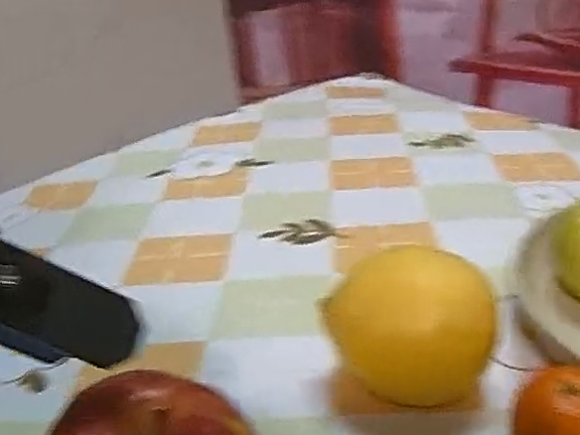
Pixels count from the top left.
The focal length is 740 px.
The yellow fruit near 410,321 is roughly 5.9 centimetres across.
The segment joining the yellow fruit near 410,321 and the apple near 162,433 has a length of 9.7 centimetres.
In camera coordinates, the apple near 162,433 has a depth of 18.4 centimetres.
